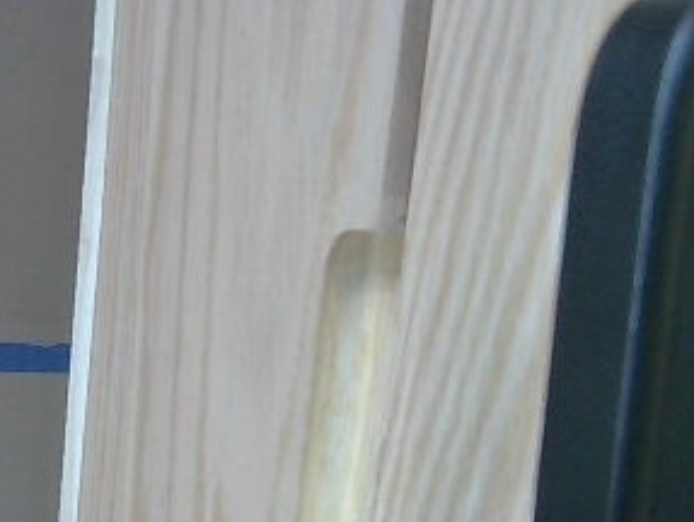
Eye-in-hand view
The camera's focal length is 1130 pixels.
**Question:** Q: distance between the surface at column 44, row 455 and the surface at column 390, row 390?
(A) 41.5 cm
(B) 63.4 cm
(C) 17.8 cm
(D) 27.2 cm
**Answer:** (C)

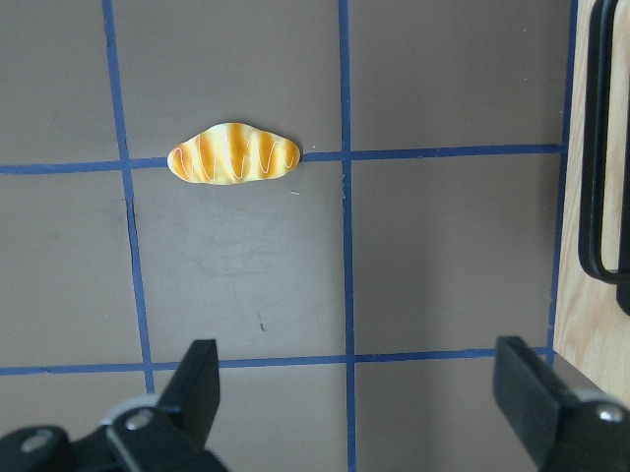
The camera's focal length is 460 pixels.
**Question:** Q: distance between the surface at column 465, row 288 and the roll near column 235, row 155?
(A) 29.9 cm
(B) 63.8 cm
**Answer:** (A)

